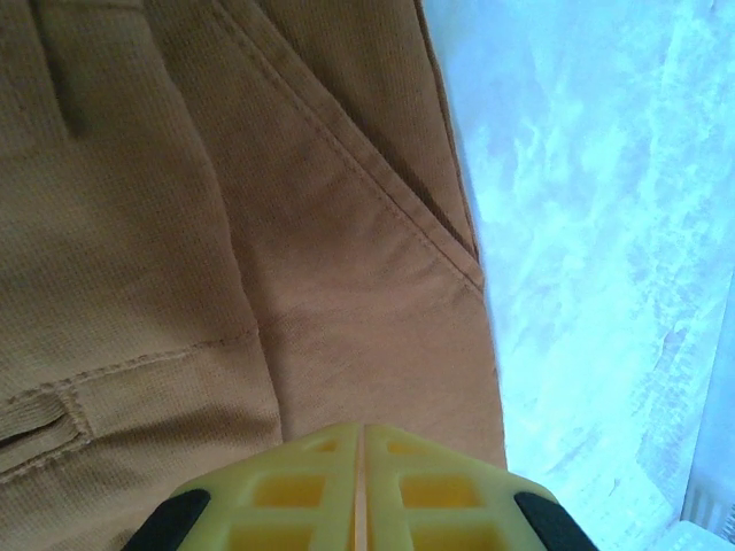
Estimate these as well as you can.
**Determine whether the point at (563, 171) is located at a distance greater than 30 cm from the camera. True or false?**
False.

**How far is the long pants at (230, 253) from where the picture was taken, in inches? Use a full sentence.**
Measured from the camera, the long pants at (230, 253) is 4.2 in away.

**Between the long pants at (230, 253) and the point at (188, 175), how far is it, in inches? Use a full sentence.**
The real-world distance between the point at (188, 175) and the long pants at (230, 253) is approximately 0.8 in.

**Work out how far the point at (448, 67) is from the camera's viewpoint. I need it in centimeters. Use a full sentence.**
The distance from the camera to the point at (448, 67) is 11.4 cm.

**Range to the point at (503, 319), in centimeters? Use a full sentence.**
The z-distance from the camera to the point at (503, 319) is 17.9 cm.

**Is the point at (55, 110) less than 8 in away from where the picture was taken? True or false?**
True.

